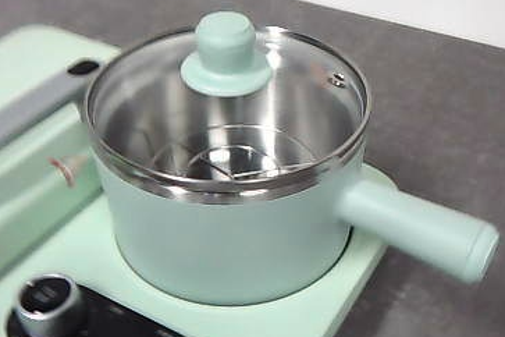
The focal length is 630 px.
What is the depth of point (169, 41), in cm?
38.1
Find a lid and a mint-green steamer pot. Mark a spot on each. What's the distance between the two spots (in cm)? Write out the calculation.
Lid: at (189, 127), depth: about 40.1 cm
Mint-green steamer pot: at (227, 126), depth: about 40.2 cm
Gap in the image plane: about 2.4 cm
Depth gap = 40.2 - 40.1 = 0.1 cm
Total distance = sqrt(gap in the image plane^2 + depth gap^2) = sqrt(2.4^2 + 0.1^2) = 2.4 cm
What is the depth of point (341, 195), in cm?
33.4
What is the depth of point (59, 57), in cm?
49.0
